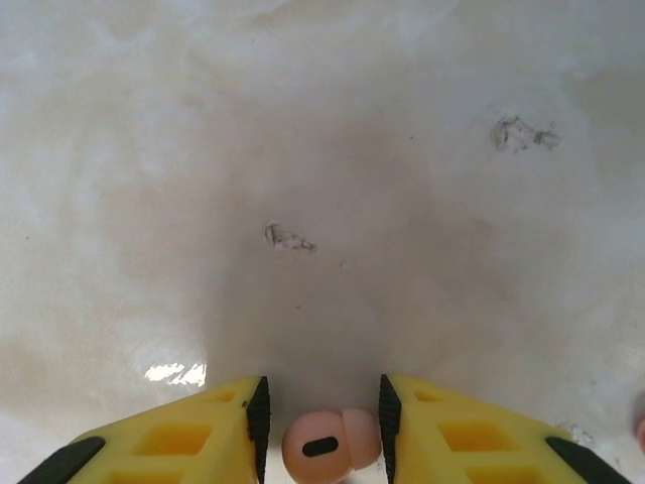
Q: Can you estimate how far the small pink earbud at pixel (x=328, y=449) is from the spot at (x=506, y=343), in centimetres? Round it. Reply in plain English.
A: The vector from the spot at (x=506, y=343) to the small pink earbud at pixel (x=328, y=449) has a length of 5 centimetres.
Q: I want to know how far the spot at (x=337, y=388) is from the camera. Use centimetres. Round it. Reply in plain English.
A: The distance between the lens and the spot at (x=337, y=388) is 9 centimetres.
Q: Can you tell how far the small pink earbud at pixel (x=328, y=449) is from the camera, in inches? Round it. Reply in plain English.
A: From where the picture was taken, the small pink earbud at pixel (x=328, y=449) is about 3 inches away.
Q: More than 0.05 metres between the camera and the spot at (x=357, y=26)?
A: Yes.
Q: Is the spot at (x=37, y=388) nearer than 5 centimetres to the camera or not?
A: No.
